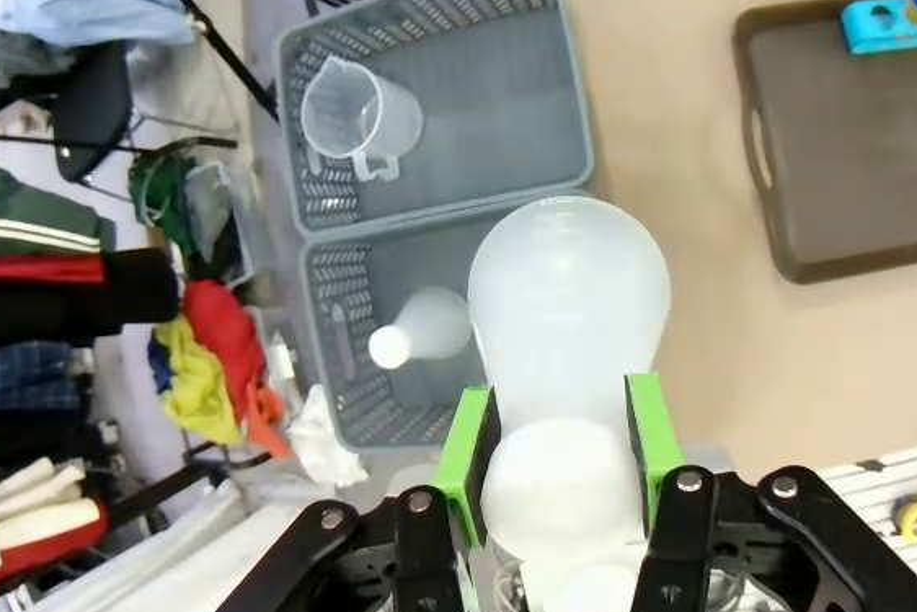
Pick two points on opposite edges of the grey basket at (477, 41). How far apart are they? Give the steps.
Actual size ≈ 31.8 cm
Opposite edges: (283, 133), (576, 68)
Size in pixels = √((576 - 283)² + (133 - 68)²) = 300 px
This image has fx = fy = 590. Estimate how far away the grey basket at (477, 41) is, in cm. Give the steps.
Distance = focal length × actual size / size in pixels = 590 × 31.8 / 300 = 62.5 cm
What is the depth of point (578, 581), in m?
0.78
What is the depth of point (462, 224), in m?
0.64
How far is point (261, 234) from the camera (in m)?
1.78
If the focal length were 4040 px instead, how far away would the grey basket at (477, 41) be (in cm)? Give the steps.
Distance = focal length × actual size / size in pixels = 4040 × 31.8 / 300 = 428.2 cm
